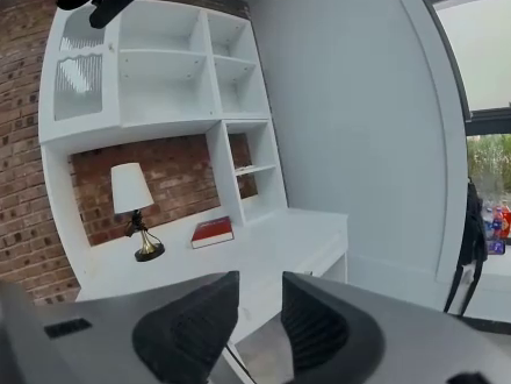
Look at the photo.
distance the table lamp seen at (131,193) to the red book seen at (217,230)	38cm
